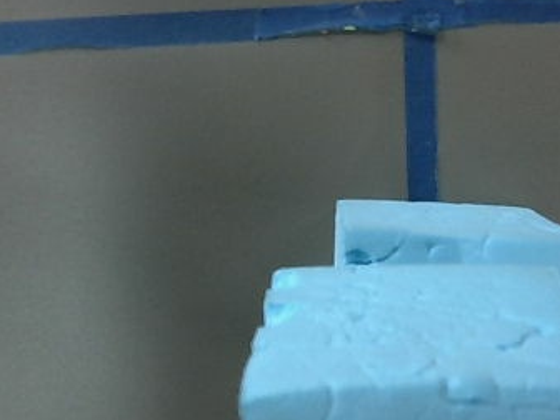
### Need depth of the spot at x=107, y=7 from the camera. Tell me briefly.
Looking through the camera, the spot at x=107, y=7 is about 9.5 inches away.

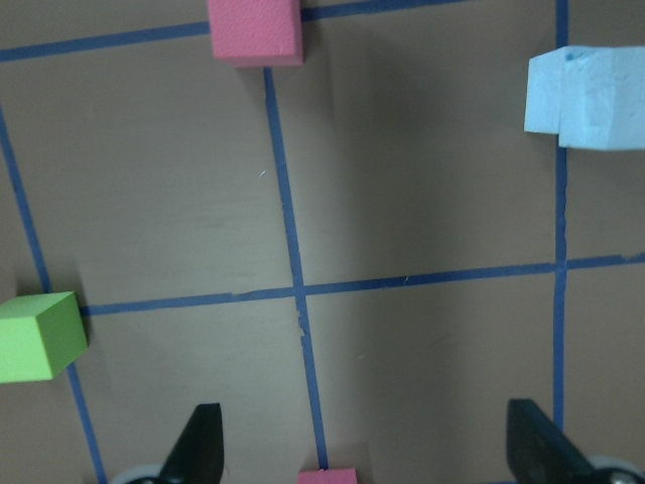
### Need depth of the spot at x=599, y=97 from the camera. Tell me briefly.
Looking through the camera, the spot at x=599, y=97 is about 13.0 inches away.

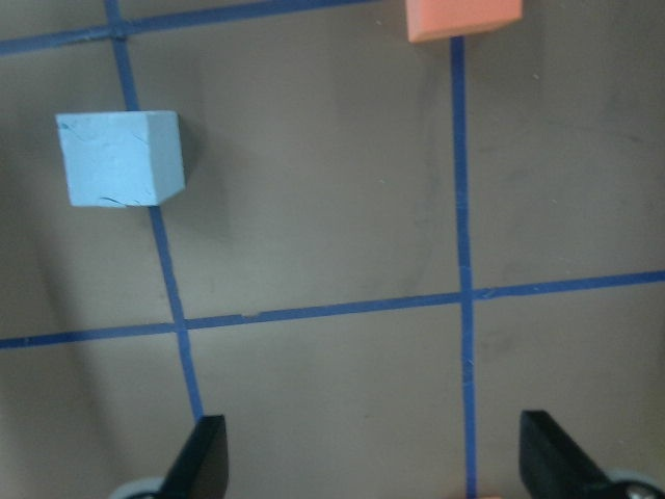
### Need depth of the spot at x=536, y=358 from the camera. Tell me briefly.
Looking through the camera, the spot at x=536, y=358 is about 16.3 inches away.

